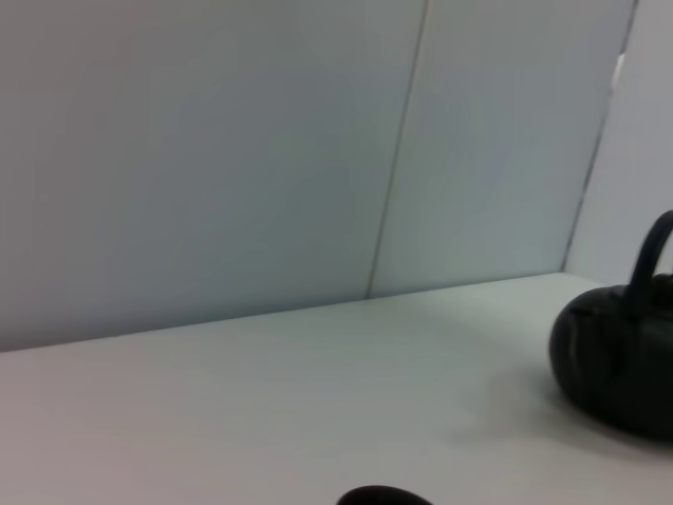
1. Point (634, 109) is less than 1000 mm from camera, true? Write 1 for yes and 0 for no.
1
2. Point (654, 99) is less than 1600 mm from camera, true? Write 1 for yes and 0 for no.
1
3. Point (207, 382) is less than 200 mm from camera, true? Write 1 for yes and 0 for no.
0
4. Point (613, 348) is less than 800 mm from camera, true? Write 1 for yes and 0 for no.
1
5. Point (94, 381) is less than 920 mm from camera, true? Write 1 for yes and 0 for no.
1
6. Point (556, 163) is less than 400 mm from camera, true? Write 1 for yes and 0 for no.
0
